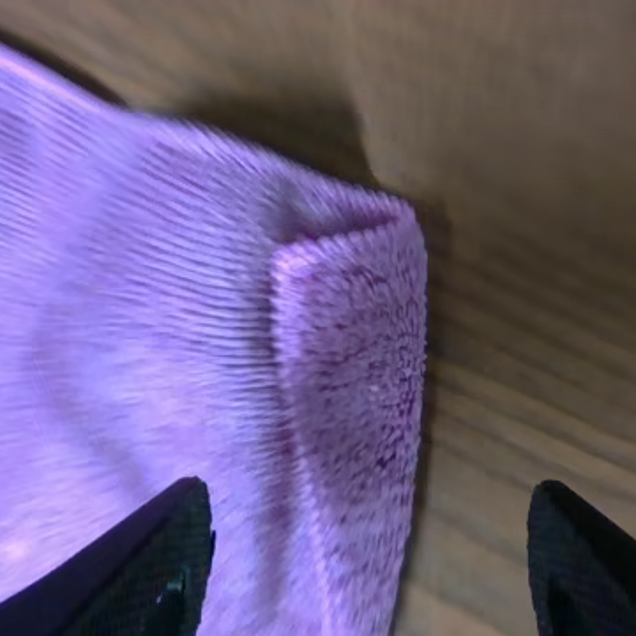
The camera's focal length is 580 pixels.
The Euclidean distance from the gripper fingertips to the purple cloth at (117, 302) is 81 mm.
